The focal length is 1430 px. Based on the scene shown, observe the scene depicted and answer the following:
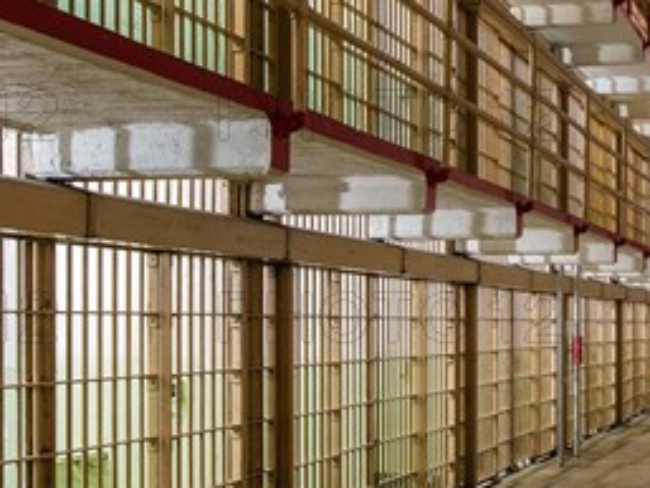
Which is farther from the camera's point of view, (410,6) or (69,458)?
(410,6)

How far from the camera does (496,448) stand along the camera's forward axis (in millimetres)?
14232

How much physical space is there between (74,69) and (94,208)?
1621 mm

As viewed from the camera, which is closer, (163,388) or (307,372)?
(163,388)

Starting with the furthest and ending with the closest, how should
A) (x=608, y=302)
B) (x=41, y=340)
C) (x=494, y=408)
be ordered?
1. (x=608, y=302)
2. (x=494, y=408)
3. (x=41, y=340)

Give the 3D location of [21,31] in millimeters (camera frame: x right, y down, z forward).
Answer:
(-916, -646, 4412)

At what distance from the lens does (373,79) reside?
34.6 ft

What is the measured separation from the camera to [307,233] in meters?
8.93

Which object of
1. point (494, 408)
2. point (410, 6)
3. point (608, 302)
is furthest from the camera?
point (608, 302)

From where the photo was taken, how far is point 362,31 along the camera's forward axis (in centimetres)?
1055

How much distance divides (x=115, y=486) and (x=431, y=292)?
5.76m

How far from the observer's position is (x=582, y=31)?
14174 millimetres

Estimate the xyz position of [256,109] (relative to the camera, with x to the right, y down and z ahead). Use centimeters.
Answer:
(-29, -58, 623)

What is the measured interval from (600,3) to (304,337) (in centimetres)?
491

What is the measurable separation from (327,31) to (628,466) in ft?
31.0

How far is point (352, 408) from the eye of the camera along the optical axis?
1055 centimetres

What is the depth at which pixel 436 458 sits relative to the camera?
12.4 metres

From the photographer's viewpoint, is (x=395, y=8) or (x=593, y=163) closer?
(x=395, y=8)

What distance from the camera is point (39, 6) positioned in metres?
4.50

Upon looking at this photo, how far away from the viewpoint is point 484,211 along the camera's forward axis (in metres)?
10.7

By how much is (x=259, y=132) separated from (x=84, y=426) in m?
1.78

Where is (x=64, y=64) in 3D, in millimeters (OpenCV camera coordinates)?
(-883, -614, 4949)

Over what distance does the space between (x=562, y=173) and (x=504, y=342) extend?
100 inches
